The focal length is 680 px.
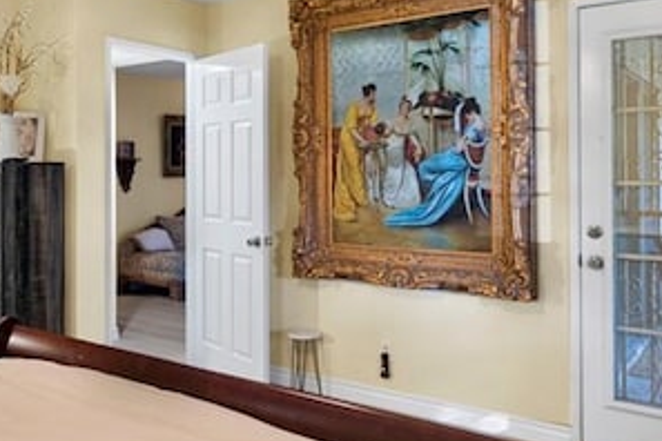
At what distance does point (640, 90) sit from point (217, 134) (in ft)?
7.34

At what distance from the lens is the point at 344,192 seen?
3974 millimetres

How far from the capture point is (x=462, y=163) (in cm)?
364

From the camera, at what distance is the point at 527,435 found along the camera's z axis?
3.61 m

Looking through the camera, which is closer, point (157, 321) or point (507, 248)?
point (507, 248)

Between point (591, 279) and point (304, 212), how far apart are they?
5.00 feet

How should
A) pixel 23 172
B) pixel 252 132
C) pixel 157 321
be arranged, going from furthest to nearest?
1. pixel 157 321
2. pixel 252 132
3. pixel 23 172

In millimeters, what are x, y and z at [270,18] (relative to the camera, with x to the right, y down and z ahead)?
(-392, -1291, 4228)

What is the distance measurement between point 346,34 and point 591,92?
1.30 m

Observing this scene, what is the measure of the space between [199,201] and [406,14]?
5.52ft

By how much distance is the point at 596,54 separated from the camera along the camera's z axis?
3384 millimetres

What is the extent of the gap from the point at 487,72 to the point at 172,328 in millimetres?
3442

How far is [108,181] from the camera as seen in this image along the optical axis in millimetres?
3716

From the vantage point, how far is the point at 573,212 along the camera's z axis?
3472 mm

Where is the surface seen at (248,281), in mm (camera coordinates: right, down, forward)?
(-499, 353, 3973)

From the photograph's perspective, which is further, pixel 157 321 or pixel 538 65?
pixel 157 321

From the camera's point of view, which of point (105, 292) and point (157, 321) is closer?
point (105, 292)

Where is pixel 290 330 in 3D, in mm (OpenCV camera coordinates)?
(-273, 673, 4271)

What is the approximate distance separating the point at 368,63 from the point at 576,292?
5.13ft

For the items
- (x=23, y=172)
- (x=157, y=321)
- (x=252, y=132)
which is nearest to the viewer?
(x=23, y=172)

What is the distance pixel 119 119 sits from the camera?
718 centimetres

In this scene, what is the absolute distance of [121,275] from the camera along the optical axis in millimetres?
7007

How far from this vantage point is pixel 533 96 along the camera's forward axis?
11.5 feet
